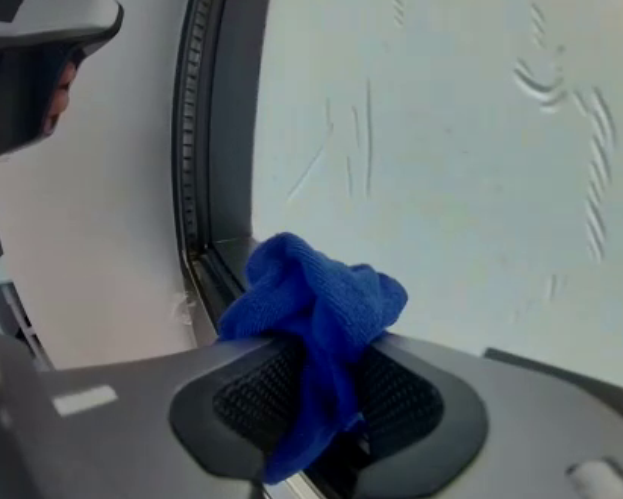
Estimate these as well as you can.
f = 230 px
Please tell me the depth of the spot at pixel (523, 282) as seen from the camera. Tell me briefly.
I'd estimate 7.6 cm.
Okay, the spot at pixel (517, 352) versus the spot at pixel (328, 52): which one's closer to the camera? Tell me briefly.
The spot at pixel (517, 352), I think.
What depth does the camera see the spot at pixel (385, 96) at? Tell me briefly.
It's about 11.2 cm away.
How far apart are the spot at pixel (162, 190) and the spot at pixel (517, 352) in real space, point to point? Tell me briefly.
It's about 41.6 cm.
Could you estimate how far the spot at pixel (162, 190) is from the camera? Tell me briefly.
It's about 30.8 cm away.
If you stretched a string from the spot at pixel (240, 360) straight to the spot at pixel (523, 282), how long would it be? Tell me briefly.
Looks like 11.9 cm.
